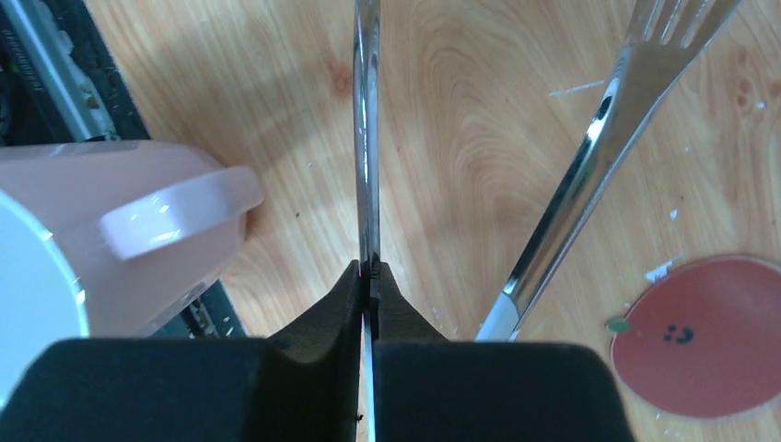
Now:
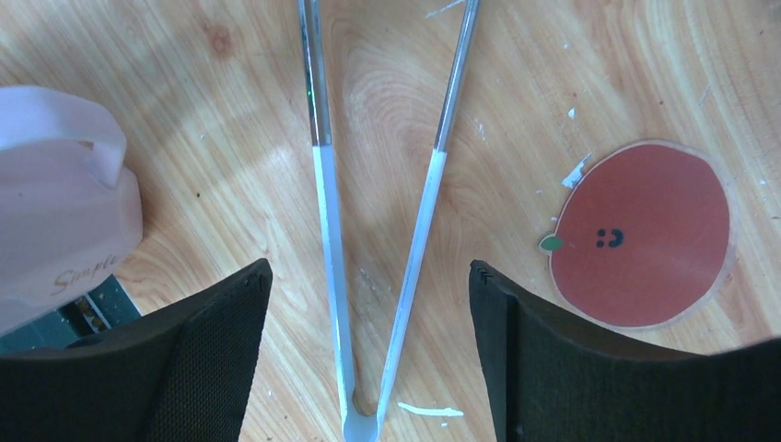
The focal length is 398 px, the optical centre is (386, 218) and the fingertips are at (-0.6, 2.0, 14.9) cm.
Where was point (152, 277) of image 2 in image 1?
[245, 273]
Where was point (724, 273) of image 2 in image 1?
out of view
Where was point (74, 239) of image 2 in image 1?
[204, 263]
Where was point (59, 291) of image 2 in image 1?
[188, 300]
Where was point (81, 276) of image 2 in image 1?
[203, 286]
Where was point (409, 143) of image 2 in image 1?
[504, 209]
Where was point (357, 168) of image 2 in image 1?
[448, 219]
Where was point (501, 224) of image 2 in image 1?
[574, 299]
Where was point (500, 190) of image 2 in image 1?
[581, 269]
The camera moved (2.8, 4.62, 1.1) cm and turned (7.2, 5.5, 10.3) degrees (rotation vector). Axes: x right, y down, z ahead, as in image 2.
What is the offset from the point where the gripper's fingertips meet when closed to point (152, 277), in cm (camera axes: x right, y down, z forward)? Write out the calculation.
Same point in image 1: (245, 273)
Lens distortion: small
Without the rotation = (245, 273) rotated by (-7.2, -5.5, -10.3) degrees = (213, 358)
Disparity in y = 358 − 277 = 81 px
Pixels from centre = 358 − 218 = 140 px
Depth = (focal length × move down − pixels from centre × move ahead) / disparity = (398 × 4.62 − 140 × 1.1) / 81 = (1838.76 − 154) / 81 = 1684.76 / 81 = 20.8 cm
Right of the camera ≈ -12.4 cm
Down from the camera ≈ 3.1 cm
From the fingertips = (right, down, depth) − fingertips = (-12.4, 3.1, 20.8) − (-0.6, 2.0, 14.9) = (-11.8, 1.1, 5.9) cm
Would the fingertips close on that exact spot? no
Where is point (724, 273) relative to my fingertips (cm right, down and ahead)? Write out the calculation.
Same point in image 1: out of view, so can't triangulate
Depth ≈ 18.2 cm
Right of the camera ≈ 15.7 cm
Down from the camera ≈ 2.6 cm
From the fingertips = (right, down, depth) − fingertips = (15.7, 2.6, 18.2) − (-0.6, 2.0, 14.9) = (16.3, 0.6, 3.3) cm
Would the fingertips close on that exact spot? no
